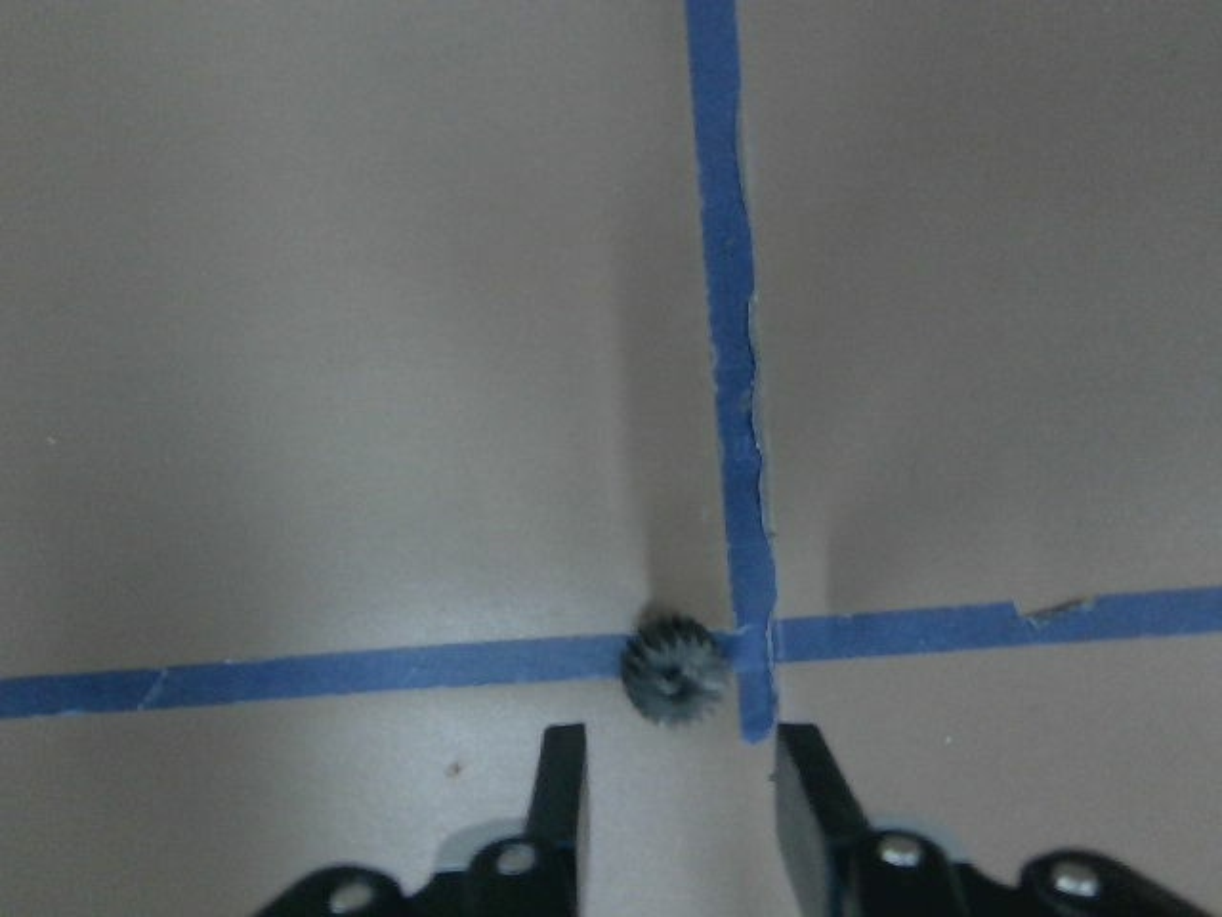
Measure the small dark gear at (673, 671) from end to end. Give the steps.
Physical size ≈ 2.3 cm
Opposite edges: (636, 634), (710, 708)
Size in pixels = sqrt((710 - 636)^2 + (708 - 634)^2) = 105 px
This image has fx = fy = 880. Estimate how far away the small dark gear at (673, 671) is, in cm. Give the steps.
Distance = focal length * physical size / size in pixels = 880 * 2.3 / 105 = 19.3 cm
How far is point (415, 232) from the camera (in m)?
0.18
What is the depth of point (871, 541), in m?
0.19
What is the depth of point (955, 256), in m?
0.18
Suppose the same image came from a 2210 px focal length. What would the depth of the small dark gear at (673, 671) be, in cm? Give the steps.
Distance = focal length * physical size / size in pixels = 2210 * 2.3 / 105 = 48.4 cm
